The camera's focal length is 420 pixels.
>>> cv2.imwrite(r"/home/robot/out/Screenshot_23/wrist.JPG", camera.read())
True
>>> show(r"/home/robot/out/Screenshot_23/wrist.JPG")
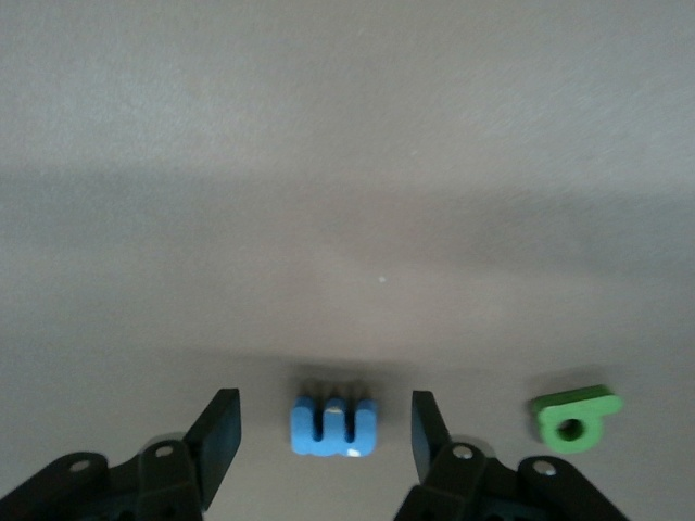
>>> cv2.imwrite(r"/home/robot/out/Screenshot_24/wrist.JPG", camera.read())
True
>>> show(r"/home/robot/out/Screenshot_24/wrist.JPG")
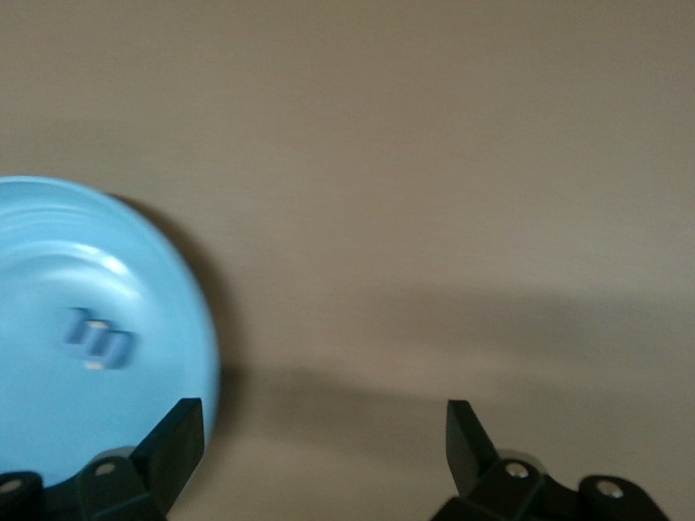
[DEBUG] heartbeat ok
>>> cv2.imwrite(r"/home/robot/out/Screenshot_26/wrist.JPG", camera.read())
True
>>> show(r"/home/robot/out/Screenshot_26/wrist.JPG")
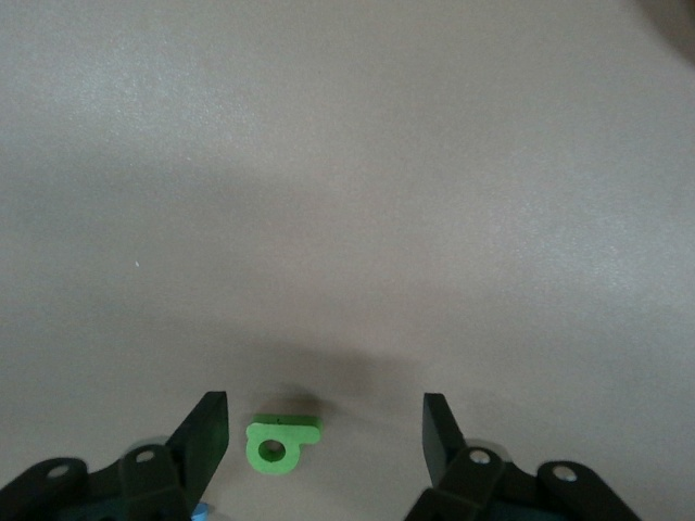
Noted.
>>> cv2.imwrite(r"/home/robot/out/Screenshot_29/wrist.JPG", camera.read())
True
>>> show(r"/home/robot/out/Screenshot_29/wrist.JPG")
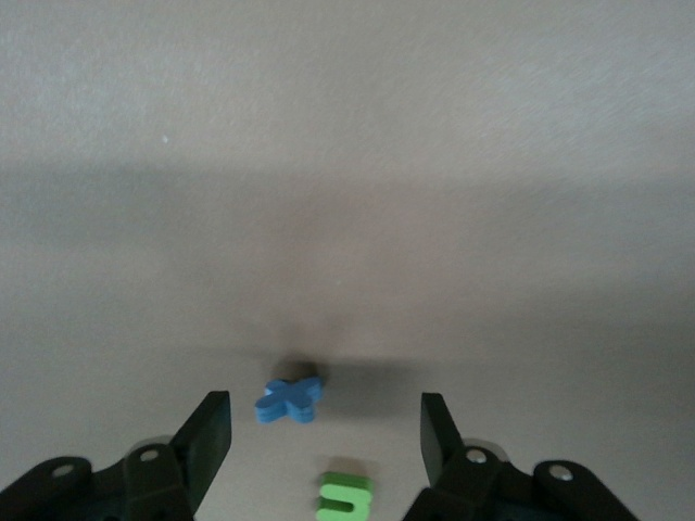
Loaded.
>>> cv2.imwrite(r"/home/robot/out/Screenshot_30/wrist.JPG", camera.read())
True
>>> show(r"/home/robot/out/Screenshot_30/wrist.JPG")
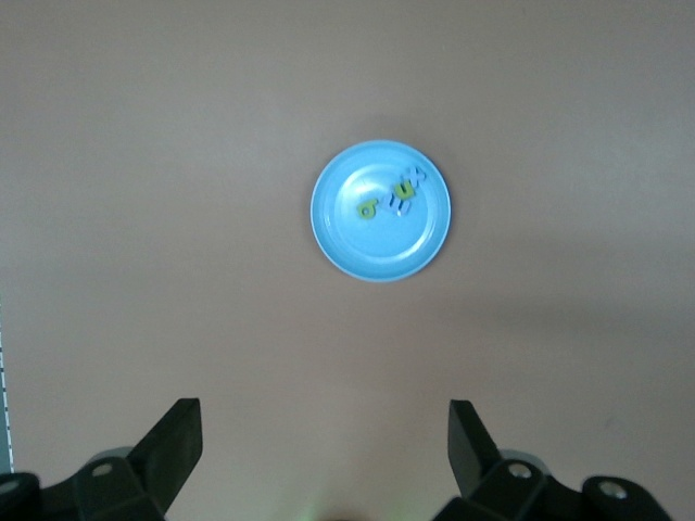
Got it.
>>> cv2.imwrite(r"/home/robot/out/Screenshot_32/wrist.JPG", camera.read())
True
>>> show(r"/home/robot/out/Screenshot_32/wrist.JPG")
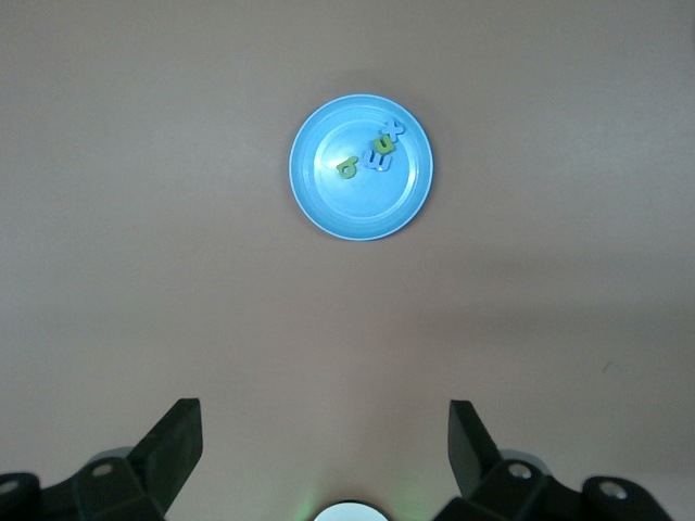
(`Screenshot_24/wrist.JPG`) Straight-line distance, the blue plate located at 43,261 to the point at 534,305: 27.2cm.
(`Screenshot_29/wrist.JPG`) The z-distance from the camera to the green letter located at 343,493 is 19.1cm.
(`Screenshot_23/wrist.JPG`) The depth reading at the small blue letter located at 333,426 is 17.8cm.
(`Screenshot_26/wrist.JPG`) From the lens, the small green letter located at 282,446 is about 18.9cm away.
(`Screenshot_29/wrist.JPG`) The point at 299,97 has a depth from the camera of 15.5cm.
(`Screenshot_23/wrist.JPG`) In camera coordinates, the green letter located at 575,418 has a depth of 17.2cm.
